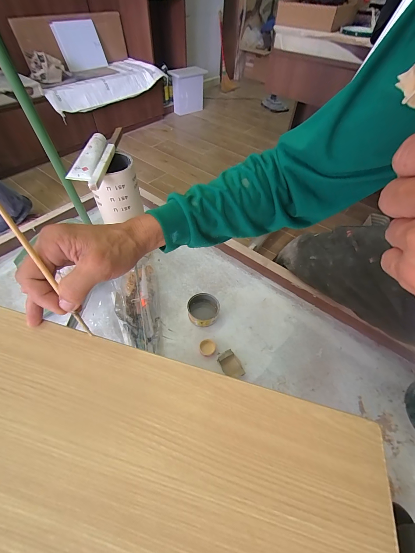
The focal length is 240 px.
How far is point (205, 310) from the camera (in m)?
0.64
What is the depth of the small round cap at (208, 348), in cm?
60.5
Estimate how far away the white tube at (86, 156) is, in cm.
55.4
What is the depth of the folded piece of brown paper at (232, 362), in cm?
58.0
